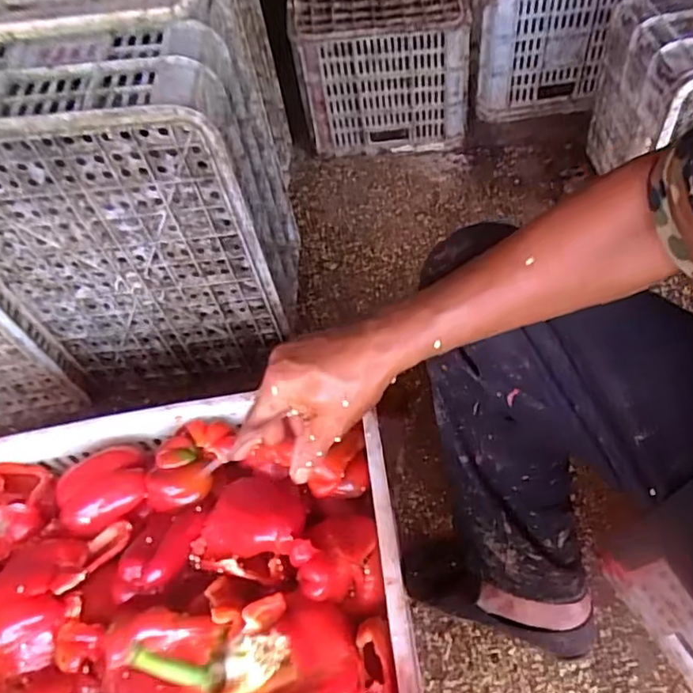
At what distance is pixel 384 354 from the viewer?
430 millimetres

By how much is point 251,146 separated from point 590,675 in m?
0.833

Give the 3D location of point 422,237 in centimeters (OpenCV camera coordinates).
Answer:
(15.8, -21.9, 117.5)

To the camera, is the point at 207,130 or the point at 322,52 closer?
the point at 207,130

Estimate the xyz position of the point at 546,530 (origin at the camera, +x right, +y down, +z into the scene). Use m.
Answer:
(0.224, 0.205, 0.626)

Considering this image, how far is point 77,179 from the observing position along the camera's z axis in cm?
67.6

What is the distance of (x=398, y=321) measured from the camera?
43.6 cm

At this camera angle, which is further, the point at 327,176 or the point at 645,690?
the point at 327,176

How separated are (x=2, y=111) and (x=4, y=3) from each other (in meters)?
0.129

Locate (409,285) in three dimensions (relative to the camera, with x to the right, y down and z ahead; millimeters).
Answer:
(124, -117, 1110)

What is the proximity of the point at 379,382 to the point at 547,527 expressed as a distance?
32.3 cm

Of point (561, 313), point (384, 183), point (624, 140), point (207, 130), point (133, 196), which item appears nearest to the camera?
point (561, 313)

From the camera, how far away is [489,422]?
1.780 ft

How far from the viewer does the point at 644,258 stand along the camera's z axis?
39.3 cm

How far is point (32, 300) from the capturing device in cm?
83.9

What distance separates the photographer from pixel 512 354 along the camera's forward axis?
489 mm

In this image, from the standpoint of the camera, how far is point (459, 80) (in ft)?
3.890

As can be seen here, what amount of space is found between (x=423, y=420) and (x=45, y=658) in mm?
556

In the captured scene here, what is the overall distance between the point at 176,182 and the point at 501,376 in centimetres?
42.5

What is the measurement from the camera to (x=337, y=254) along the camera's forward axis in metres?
1.165

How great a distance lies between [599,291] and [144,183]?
50.4cm

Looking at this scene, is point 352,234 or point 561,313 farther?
point 352,234

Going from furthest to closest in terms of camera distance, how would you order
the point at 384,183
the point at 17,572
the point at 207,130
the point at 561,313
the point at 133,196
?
the point at 384,183
the point at 133,196
the point at 207,130
the point at 17,572
the point at 561,313
